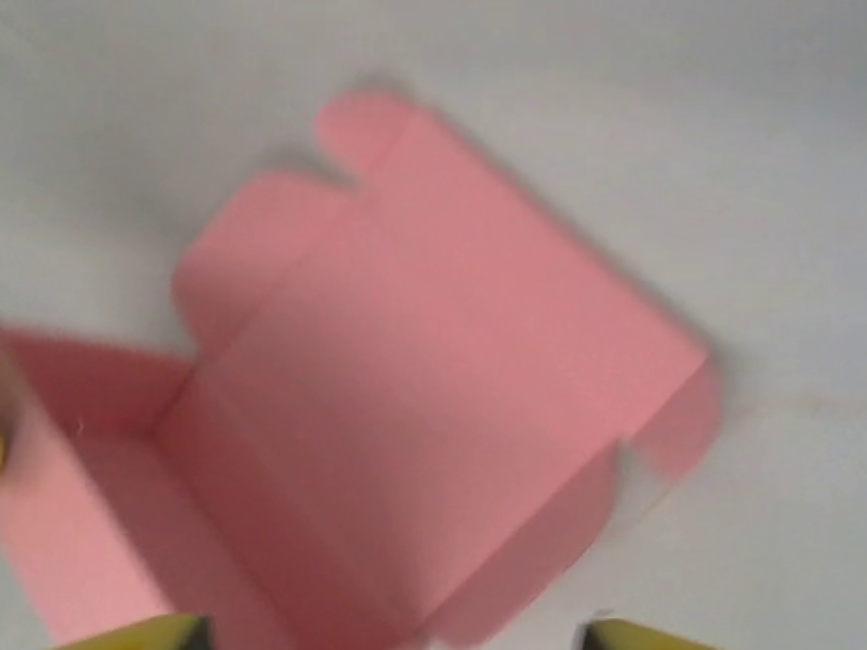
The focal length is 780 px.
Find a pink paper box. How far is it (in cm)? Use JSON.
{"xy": [378, 463], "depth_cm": 29.6}
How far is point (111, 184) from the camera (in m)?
0.37
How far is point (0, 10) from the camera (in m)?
0.42
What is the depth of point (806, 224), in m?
0.25
